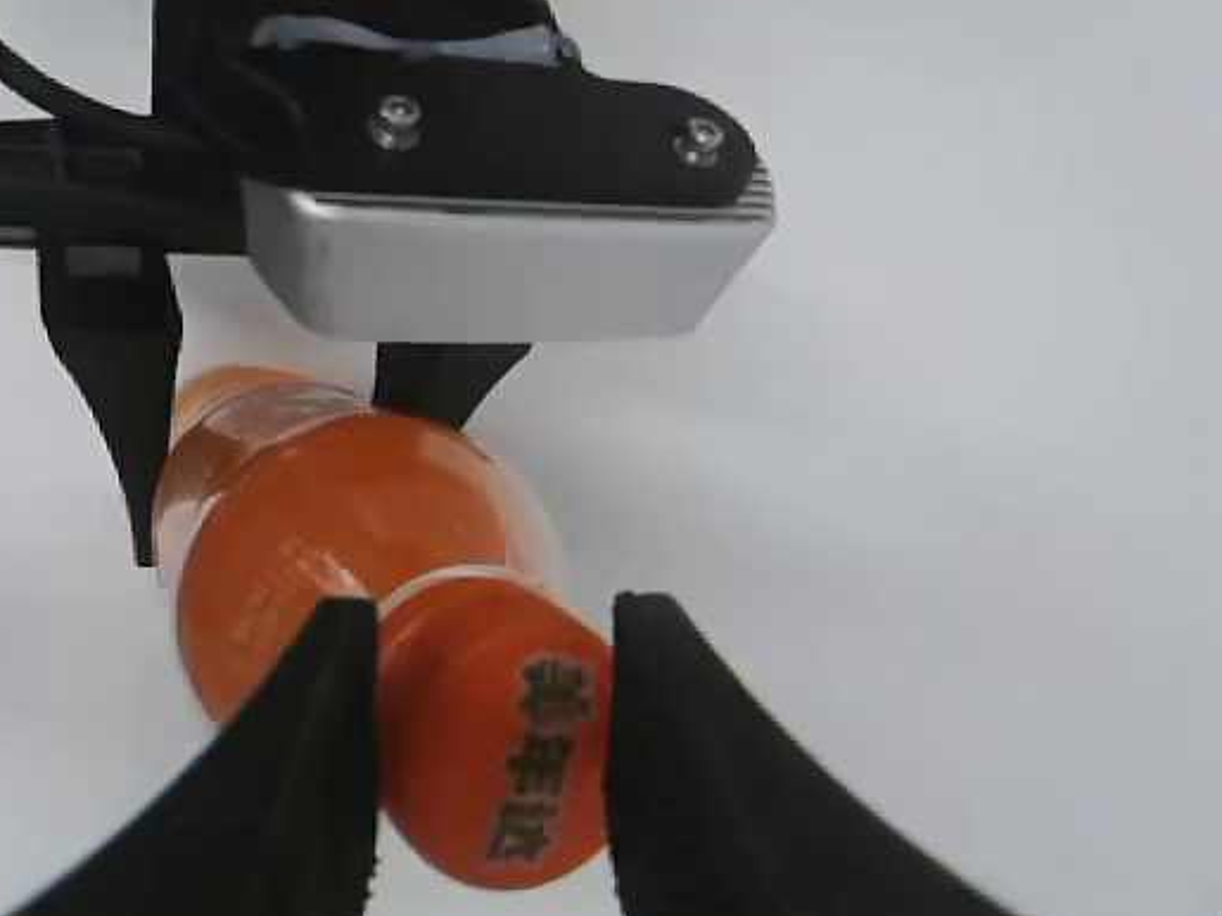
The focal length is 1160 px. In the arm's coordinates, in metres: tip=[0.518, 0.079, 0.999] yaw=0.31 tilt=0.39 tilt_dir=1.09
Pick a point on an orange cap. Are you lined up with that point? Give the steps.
Orange cap: at (511, 751)
Where the gripper would land: (500, 693)
Offset right in the image ≈ -0.002 m
Offset up in the image ≈ -0.003 m
Image right, in the arm's axes = (cos(yaw), sin(yaw)) = (cos(0.31), sin(0.31)) = (0.952, 0.305)
Image up, in the arm's axes = (-sin(yaw), cos(yaw)) = (-0.305, 0.952)
Move = offset right × image right + offset up × image up = -0.002 × (0.952, 0.305) + (-0.003) × (-0.305, 0.952) = (-0.001, -0.003) m
New position = tip + move = (0.518, 0.079) + (-0.001, -0.003) = (0.517, 0.076) m
Length of the move = √((-0.001)² + (-0.003)²) = 0.003 m
Lined up (within 0.02 m)? 0.003 < 0.02, so yes
